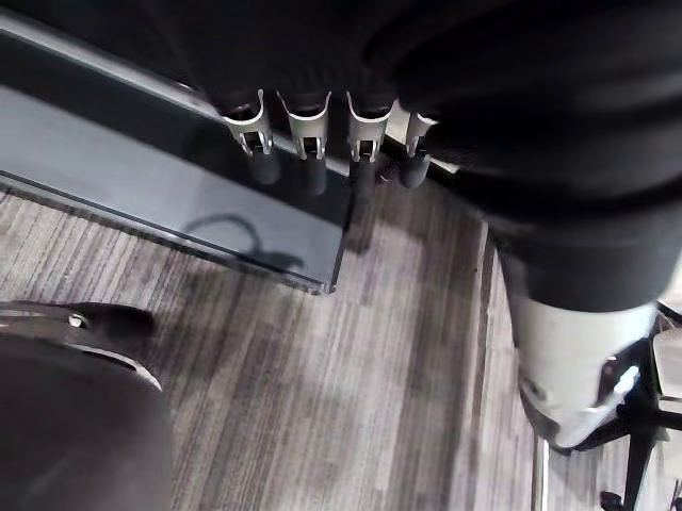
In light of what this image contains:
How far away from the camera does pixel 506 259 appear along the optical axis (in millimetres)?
85

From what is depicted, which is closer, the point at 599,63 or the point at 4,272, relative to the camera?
the point at 599,63

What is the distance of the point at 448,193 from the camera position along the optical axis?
0.869 meters

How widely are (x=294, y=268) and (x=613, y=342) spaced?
0.443 meters

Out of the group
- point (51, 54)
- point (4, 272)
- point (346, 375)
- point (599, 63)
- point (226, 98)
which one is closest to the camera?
point (599, 63)

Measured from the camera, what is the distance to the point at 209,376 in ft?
1.812

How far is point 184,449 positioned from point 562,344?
23.76 inches

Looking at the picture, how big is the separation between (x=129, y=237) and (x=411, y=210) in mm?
592

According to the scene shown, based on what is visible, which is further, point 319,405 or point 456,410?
point 456,410

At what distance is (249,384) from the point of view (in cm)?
57.6

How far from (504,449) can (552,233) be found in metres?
0.934

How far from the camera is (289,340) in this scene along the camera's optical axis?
61.8cm

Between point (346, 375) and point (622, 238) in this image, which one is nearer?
point (622, 238)

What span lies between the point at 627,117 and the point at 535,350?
0.077 metres

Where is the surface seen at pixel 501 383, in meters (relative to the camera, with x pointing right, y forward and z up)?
(0.389, 0.833, -0.304)

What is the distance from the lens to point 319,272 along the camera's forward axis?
518mm

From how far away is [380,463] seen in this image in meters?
0.658

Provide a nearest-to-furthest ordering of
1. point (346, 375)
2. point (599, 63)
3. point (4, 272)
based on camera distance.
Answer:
1. point (599, 63)
2. point (4, 272)
3. point (346, 375)

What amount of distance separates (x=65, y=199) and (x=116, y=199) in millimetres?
55

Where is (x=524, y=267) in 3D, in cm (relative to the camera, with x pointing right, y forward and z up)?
(4.4, 8.2, 0.0)

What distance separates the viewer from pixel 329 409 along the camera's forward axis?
0.629m

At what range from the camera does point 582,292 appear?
7.8 centimetres

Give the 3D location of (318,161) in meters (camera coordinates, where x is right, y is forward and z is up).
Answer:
(-0.016, 0.163, 0.053)
